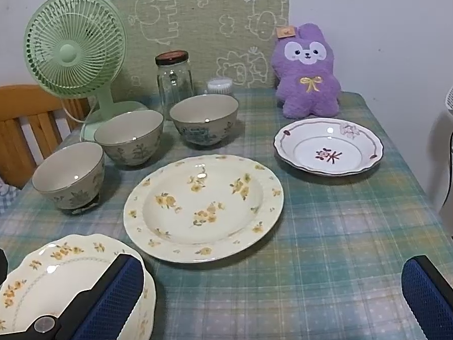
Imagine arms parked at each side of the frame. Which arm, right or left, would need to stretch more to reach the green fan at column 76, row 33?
Right.
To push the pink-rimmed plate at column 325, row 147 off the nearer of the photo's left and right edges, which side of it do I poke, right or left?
Left.
